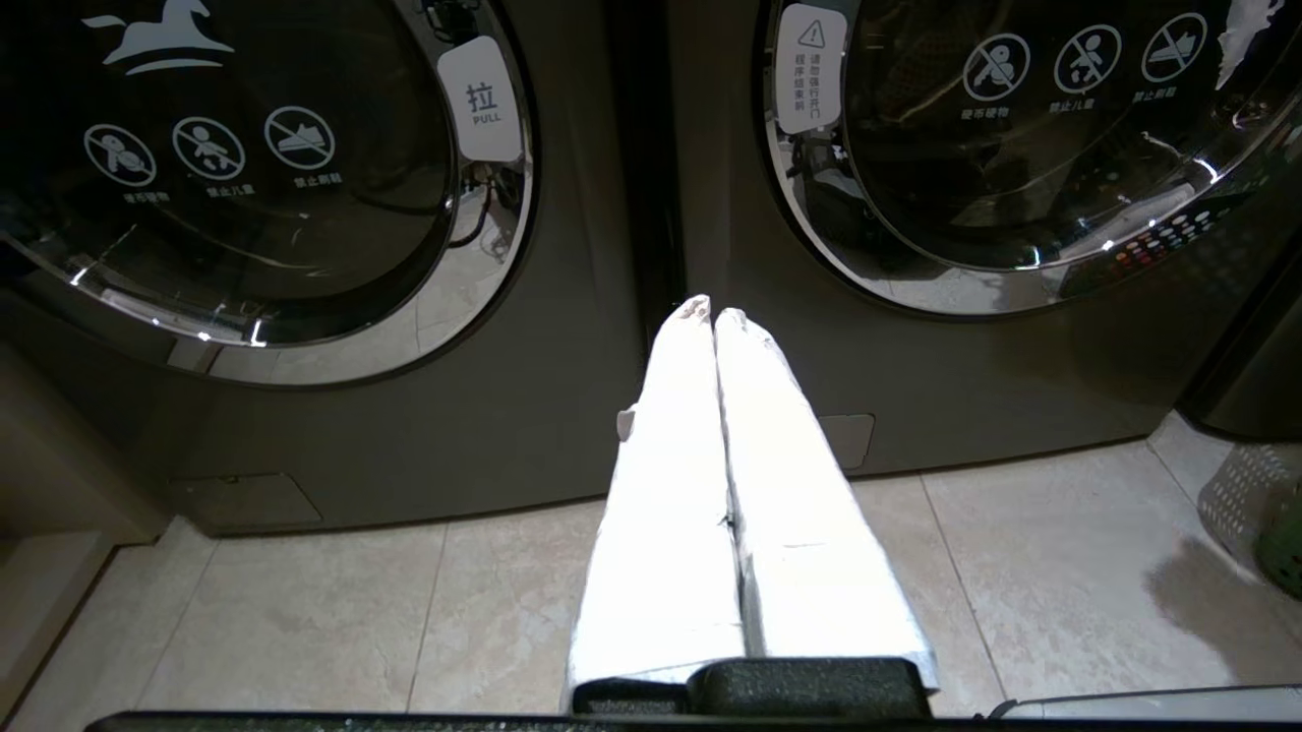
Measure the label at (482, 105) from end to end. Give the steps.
True size ≈ 9.4 cm
Opposite edges: (465, 44), (498, 160)
Apparent size = √((498 − 465)² + (160 − 44)²) = 121 px
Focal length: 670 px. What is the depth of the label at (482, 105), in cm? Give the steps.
Distance from the camera = focal length × true size / apparent size = 670 × 9.4 / 121 = 52.0 cm
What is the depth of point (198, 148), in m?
0.557
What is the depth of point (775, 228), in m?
0.634
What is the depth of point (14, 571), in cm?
90.7
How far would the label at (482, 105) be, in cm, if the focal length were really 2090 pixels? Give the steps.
Distance from the camera = focal length × true size / apparent size = 2090 × 9.4 / 121 = 162.4 cm
